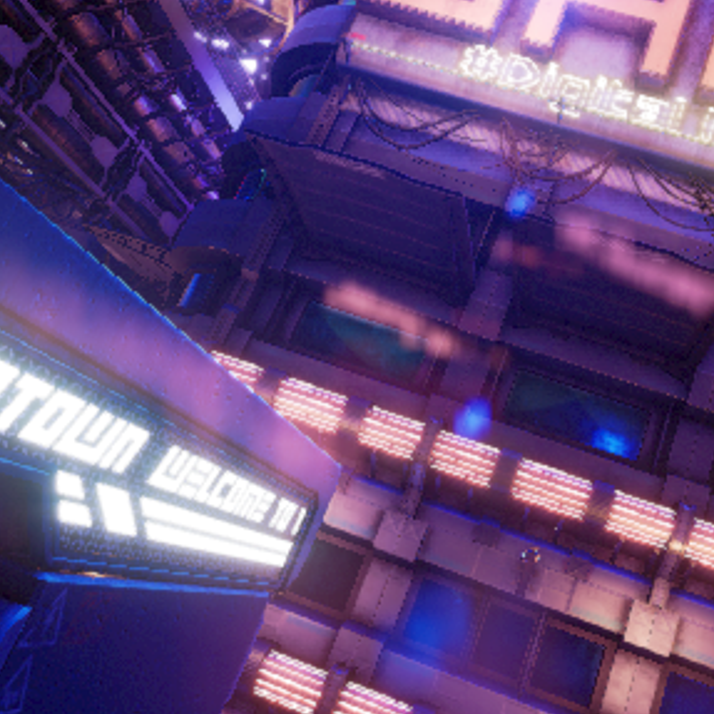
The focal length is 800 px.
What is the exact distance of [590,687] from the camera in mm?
15055

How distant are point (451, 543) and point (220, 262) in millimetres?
8406

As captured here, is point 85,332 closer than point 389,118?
Yes

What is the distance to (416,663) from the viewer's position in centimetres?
1519

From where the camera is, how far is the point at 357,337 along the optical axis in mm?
18098

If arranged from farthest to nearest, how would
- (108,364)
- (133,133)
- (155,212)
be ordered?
(155,212) > (133,133) > (108,364)

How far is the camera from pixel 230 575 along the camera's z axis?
453 centimetres

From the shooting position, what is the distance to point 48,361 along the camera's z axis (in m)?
2.52

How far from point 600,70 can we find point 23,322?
17215 millimetres

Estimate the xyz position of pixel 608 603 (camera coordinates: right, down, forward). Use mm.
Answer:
(4796, 4607, 14761)

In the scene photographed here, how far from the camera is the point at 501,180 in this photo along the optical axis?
17.8 meters

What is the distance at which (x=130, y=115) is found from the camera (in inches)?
1082

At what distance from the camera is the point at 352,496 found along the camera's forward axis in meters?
16.3

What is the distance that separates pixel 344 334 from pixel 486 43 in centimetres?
739

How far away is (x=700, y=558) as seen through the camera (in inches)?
552

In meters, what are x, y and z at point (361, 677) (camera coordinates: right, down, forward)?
(0.24, 5.77, 15.19)

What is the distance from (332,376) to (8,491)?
47.0ft

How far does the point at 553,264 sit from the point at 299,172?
5.05 metres

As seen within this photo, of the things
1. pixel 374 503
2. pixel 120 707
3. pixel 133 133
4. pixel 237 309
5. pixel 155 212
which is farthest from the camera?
pixel 155 212

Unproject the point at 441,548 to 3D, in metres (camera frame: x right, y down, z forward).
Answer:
(1.75, 3.66, 15.69)

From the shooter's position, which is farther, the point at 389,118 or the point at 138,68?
the point at 138,68

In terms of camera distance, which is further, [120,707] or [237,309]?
[237,309]

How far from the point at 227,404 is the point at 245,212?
15.6 metres
